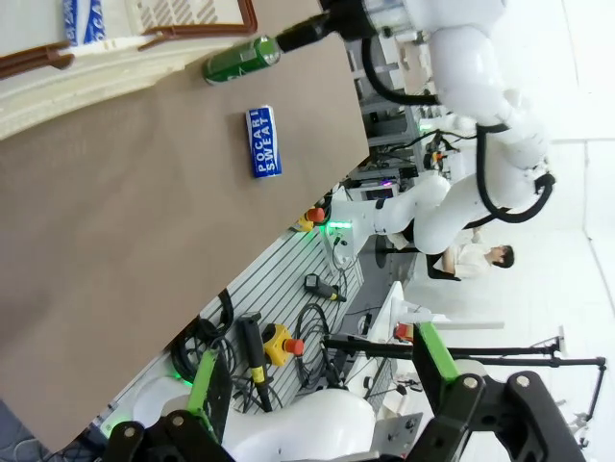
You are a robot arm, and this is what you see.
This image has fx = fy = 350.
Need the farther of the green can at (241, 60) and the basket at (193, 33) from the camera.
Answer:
green can
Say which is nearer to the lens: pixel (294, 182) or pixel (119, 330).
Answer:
pixel (119, 330)
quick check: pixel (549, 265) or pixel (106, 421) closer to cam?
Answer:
pixel (106, 421)
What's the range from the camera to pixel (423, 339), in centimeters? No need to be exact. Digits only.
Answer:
13
